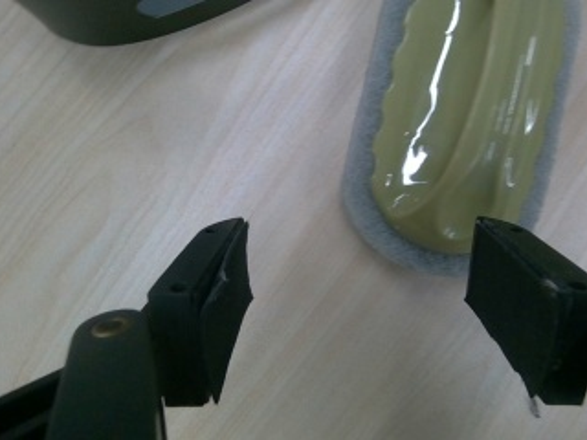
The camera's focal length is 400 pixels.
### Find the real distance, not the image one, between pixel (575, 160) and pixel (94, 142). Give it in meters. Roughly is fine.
0.22 m

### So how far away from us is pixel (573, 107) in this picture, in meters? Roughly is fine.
0.17 m

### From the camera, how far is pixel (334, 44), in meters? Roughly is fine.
0.17 m

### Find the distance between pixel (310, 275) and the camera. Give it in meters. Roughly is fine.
0.18 m

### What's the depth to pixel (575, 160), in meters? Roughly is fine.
0.17 m

